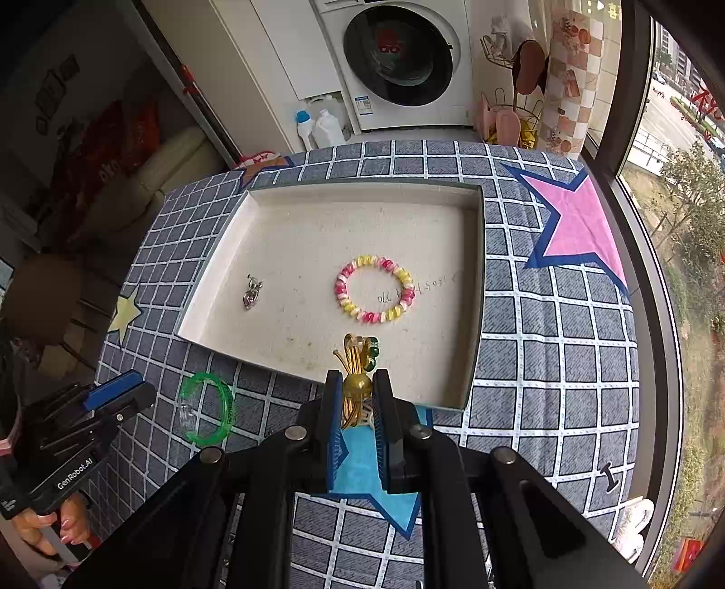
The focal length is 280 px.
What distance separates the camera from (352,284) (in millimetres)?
258

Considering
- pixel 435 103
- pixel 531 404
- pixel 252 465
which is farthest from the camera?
pixel 435 103

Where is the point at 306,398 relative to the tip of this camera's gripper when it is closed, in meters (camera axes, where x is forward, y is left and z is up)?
(0.101, 0.043, -0.040)

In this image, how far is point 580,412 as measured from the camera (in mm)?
161

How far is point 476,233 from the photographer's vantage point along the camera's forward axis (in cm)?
24.7

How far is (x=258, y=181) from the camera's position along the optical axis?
380 millimetres

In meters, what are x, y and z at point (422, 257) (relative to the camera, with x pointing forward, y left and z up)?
(0.252, -0.063, 0.048)

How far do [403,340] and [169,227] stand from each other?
0.46m

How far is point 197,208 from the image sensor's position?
16.14 inches

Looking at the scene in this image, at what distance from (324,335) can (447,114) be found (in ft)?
4.34

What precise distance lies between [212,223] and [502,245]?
0.39 meters

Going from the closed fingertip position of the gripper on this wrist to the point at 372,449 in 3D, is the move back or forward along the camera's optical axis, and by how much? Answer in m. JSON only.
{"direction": "forward", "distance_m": 0.070}

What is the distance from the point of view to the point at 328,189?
0.30m

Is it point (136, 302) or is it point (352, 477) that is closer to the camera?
point (352, 477)

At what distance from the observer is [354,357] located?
131mm

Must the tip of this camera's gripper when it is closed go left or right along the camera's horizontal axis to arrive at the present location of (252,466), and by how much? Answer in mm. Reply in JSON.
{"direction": "left", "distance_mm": 29}

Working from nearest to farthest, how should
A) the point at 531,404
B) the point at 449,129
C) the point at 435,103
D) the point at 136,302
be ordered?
1. the point at 531,404
2. the point at 136,302
3. the point at 435,103
4. the point at 449,129

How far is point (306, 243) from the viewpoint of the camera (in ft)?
0.97

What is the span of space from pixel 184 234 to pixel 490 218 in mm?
445

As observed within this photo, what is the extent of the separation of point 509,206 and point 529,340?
0.15m

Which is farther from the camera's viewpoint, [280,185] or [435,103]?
[435,103]

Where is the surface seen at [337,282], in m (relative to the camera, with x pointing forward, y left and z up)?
(0.257, 0.016, 0.024)

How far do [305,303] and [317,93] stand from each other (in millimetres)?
1330

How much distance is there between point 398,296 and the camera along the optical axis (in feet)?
0.79

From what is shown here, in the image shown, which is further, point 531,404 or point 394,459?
point 531,404

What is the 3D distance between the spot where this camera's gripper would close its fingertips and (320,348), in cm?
11.7

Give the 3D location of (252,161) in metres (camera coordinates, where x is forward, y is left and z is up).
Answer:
(1.050, 0.454, 0.656)
